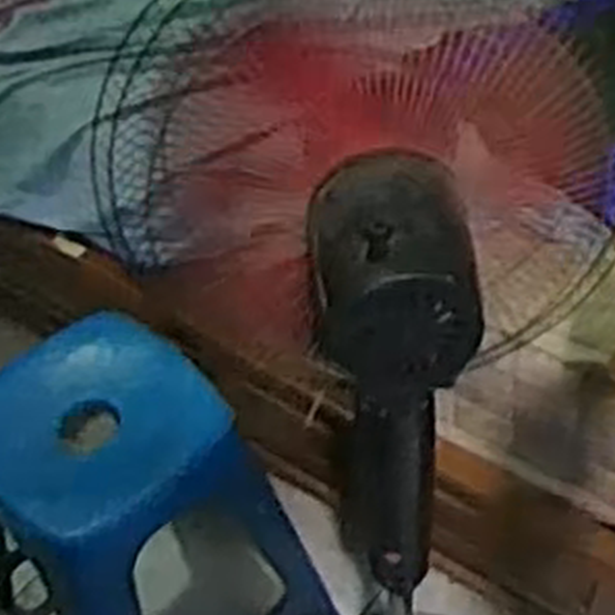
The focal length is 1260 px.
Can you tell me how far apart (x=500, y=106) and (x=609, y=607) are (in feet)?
1.814

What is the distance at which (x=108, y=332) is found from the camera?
53.94 inches

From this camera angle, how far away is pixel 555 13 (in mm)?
1382

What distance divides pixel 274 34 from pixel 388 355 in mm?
680

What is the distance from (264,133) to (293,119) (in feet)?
0.127

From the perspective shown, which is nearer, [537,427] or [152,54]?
[537,427]

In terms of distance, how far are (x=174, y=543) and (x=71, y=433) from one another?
31.4cm

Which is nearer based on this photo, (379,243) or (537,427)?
(379,243)

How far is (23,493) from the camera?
1.380 metres

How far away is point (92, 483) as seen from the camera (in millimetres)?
1382

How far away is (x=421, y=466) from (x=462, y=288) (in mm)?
219

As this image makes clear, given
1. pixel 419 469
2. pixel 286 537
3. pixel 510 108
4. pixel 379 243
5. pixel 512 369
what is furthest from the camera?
pixel 286 537

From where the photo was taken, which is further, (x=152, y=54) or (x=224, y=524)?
(x=224, y=524)

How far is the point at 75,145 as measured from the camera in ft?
4.862

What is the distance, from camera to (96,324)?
137.6 centimetres

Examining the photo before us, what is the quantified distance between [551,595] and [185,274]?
22.54 inches

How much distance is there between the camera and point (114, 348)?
136.7 cm

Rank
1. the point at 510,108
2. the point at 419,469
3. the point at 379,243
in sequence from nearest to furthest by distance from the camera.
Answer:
the point at 379,243 → the point at 419,469 → the point at 510,108

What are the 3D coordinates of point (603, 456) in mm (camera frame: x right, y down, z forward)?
(289, 145, 1204)

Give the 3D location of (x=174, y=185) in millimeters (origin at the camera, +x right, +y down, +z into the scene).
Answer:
(-149, -138, 1456)

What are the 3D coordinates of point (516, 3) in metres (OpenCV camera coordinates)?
(0.238, -0.345, 1.430)

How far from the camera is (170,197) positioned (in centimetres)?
146.8

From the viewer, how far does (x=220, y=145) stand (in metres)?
1.439
